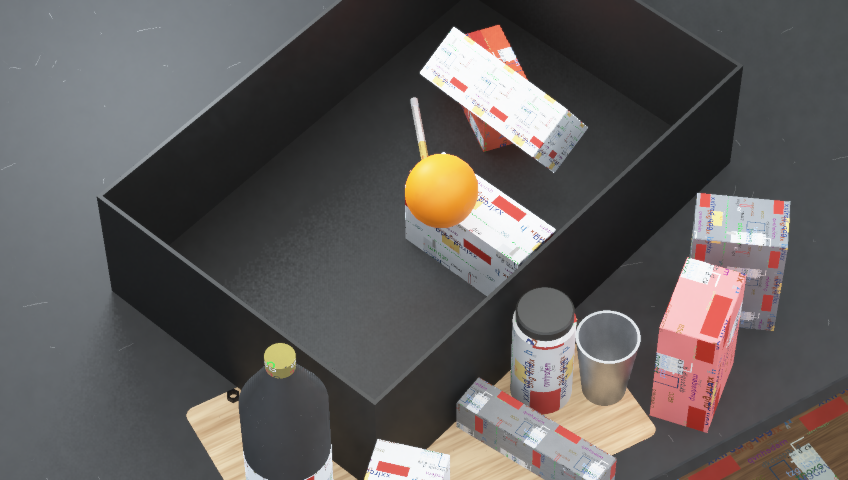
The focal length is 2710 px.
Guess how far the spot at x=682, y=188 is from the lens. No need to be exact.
The depth is 304 centimeters.
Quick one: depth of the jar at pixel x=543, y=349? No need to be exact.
The jar at pixel x=543, y=349 sits about 281 centimeters away.
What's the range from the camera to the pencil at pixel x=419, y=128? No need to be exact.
Somewhere near 314 centimeters.
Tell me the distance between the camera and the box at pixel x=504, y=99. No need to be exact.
Roughly 296 centimeters.
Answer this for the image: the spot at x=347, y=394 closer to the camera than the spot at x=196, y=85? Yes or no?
yes
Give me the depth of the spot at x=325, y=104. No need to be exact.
That's 315 centimeters.
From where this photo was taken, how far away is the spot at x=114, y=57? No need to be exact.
About 322 centimeters.
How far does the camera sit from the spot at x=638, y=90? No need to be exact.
Close to 315 centimeters.
